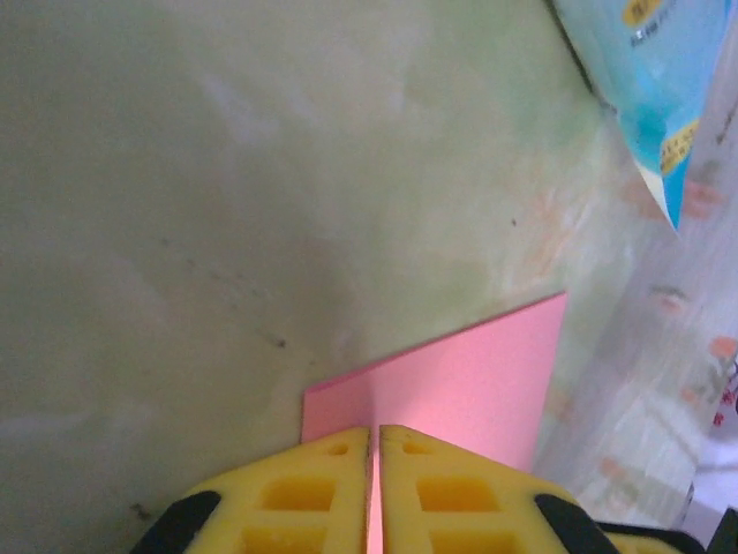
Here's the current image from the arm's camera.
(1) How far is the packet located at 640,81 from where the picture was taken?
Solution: 10 cm
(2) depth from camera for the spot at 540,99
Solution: 10 cm
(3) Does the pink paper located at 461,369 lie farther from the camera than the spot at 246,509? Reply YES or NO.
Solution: YES
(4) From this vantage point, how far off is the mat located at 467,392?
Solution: 12 cm
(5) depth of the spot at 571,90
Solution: 11 cm
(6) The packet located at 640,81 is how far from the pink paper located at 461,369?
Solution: 7 cm
